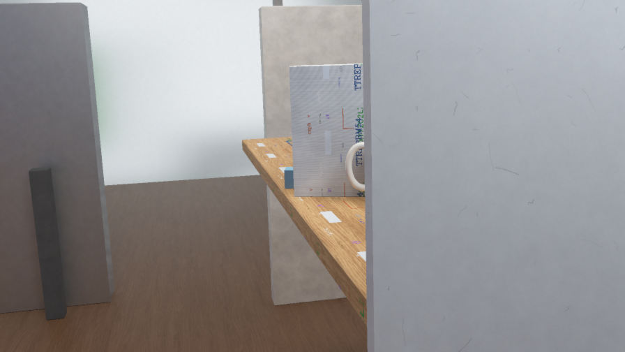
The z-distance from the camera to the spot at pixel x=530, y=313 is 533 mm.
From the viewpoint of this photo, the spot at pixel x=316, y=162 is 959 mm away.
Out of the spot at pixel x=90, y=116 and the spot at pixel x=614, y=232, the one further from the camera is the spot at pixel x=90, y=116.
